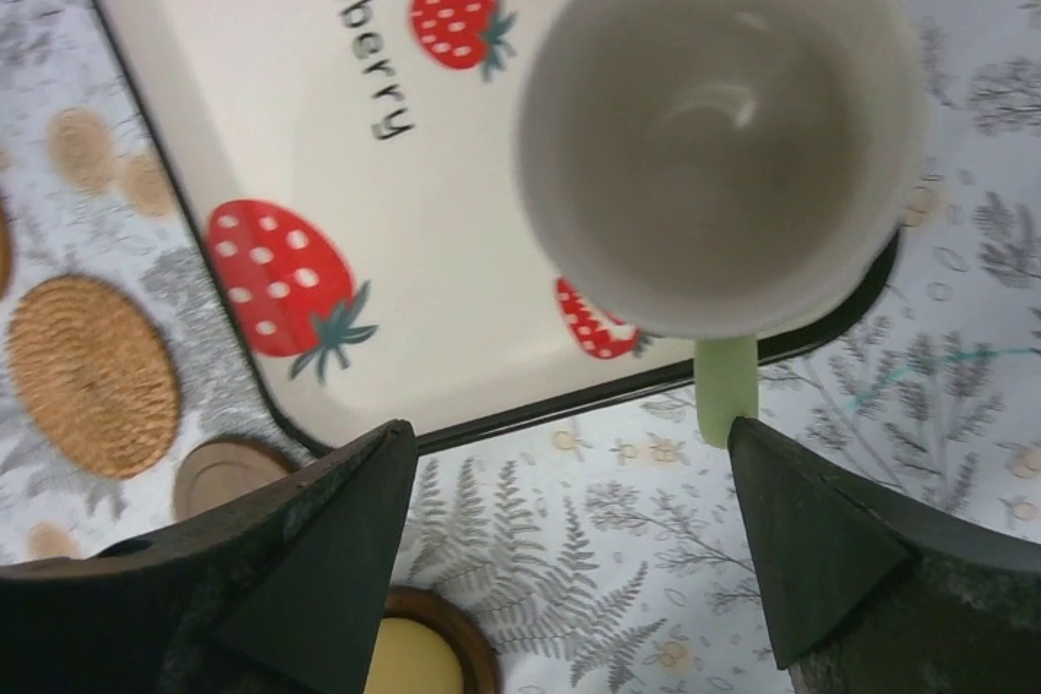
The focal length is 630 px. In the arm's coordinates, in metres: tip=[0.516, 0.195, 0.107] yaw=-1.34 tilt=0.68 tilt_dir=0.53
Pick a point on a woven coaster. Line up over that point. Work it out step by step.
Woven coaster: at (90, 365)
Spot straight below the gripper: (634, 345)
Error right in the picture: about -0.280 m
Error up in the picture: about -0.024 m
Picture right, in the arm's axes = (cos(yaw), sin(yaw)) = (cos(-1.34), sin(-1.34)) = (0.229, -0.973)
Picture up, in the arm's axes = (-sin(yaw), cos(yaw)) = (0.973, 0.229)
Move = error right * picture right + error up * picture up = -0.280 * (0.229, -0.973) + (-0.024) * (0.973, 0.229) = (-0.087, 0.267) m
Goal = tip + move = (0.516, 0.195) + (-0.087, 0.267) = (0.429, 0.462) m
Distance to move = sqrt((-0.087)^2 + 0.267^2) = 0.281 m
Lined up already (within 0.02 m)? 0.281 >= 0.02, so no
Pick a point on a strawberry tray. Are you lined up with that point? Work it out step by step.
Strawberry tray: at (328, 109)
Spot straight below the gripper: (634, 345)
Error right in the picture: about -0.126 m
Error up in the picture: about 0.091 m
Picture right, in the arm's axes = (cos(yaw), sin(yaw)) = (cos(-1.34), sin(-1.34)) = (0.229, -0.973)
Picture up, in the arm's axes = (-sin(yaw), cos(yaw)) = (0.973, 0.229)
Move = error right * picture right + error up * picture up = -0.126 * (0.229, -0.973) + 0.091 * (0.973, 0.229) = (0.060, 0.143) m
Goal = tip + move = (0.516, 0.195) + (0.060, 0.143) = (0.576, 0.338) m
Distance to move = sqrt(0.060^2 + 0.143^2) = 0.155 m
Lined up (within 0.02 m)? 0.155 >= 0.02, so no
